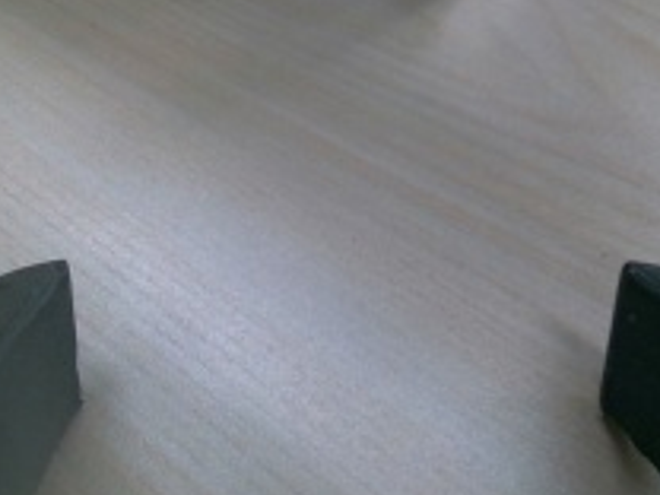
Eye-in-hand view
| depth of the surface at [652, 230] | 12 centimeters |
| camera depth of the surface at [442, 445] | 10 centimeters |
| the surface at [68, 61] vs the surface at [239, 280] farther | The surface at [68, 61] |
